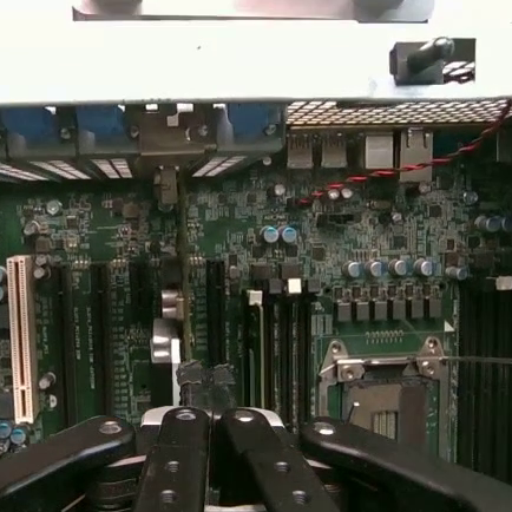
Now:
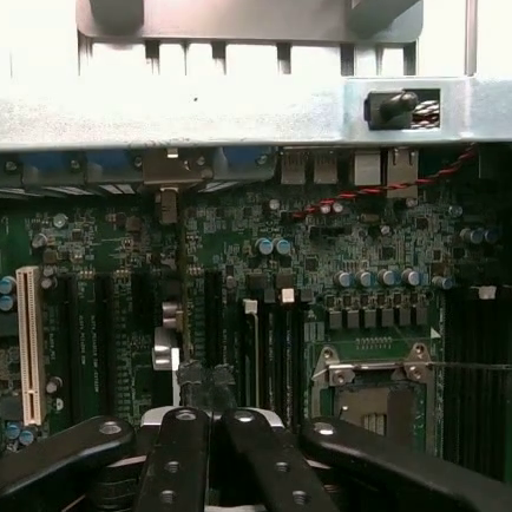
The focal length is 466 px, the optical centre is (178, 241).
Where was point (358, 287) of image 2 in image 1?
[367, 277]
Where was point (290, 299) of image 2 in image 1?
[297, 289]
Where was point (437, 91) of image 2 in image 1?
[471, 42]
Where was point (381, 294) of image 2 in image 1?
[392, 285]
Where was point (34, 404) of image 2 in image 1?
[26, 400]
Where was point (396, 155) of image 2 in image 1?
[410, 136]
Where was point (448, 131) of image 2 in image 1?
[484, 88]
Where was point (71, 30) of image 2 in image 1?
[66, 9]
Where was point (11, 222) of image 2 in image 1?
[2, 208]
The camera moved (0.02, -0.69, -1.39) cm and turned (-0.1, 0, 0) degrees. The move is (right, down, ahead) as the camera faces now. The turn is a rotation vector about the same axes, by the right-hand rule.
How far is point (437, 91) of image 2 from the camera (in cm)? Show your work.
Same point in image 1: (471, 42)
Lens distortion: small
Corrected for the turn = (471, 42) rotated by (0.1, 0, 0) degrees = (471, 41)
Disparity in y = 41 - 91 = -50 px
Pixels from centre = 41 - 241 = -200 px
Depth = (focal length · move down - pixels from centre · move ahead) / disparity = (466 · (-0.69) - (-200) · (-1.39)) / (-50) = (-321.54 - 278) / (-50) = -599.54 / (-50) = 12.0 cm
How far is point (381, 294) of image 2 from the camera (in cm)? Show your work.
Same point in image 1: (392, 285)
Lens distortion: small
Corrected for the turn = (392, 285) rotated by (0.1, 0, 0) degrees = (392, 284)
Disparity in x = 392 - 381 = 11 px
Pixels from centre = 392 - 178 = 214 px
Depth = (focal length · move right - pixels from centre · move ahead) / disparity = (466 · 0.02 - 214 · (-1.39)) / 11 = (9.32 - (-297.46)) / 11 = 306.78 / 11 = 27.9 cm
